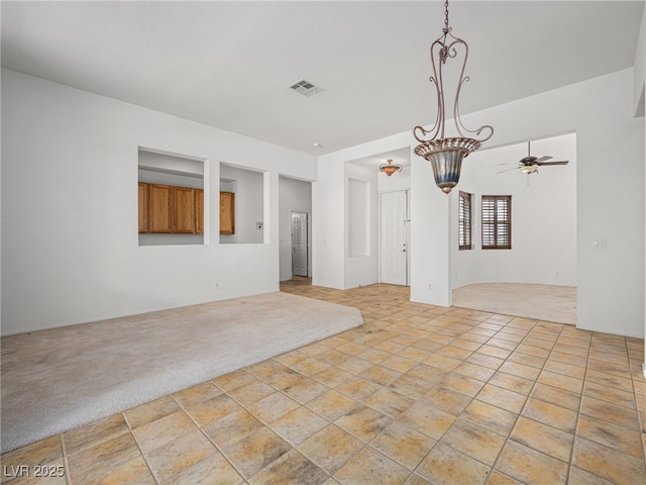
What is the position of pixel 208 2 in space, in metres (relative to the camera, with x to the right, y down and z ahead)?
(-0.95, -1.99, 2.48)

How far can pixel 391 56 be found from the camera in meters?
3.21

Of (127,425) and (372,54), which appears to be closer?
(127,425)

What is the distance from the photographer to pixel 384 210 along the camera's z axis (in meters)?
8.00

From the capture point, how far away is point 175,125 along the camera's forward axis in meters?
4.87

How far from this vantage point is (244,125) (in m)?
5.27

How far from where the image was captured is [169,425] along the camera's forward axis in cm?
192

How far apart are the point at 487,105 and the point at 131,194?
5.46 meters

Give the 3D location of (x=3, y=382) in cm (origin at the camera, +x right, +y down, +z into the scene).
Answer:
(-253, 111, 237)

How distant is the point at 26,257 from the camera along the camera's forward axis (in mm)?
3635

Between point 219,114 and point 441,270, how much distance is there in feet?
14.7

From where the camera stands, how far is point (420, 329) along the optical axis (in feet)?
12.7

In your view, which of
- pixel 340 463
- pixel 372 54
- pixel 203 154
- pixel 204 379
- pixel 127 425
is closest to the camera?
pixel 340 463

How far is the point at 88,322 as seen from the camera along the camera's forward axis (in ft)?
13.2

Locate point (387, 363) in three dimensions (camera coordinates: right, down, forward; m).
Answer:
(0.61, 1.14, 2.83)

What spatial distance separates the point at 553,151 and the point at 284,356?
27.4 feet

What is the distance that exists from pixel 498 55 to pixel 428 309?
357 cm

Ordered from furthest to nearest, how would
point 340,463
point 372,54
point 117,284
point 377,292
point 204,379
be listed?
point 377,292 → point 117,284 → point 372,54 → point 204,379 → point 340,463

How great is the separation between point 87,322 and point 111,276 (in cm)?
66

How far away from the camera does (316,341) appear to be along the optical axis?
3.44 metres

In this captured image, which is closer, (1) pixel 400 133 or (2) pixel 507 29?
(2) pixel 507 29

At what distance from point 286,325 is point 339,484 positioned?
2401mm
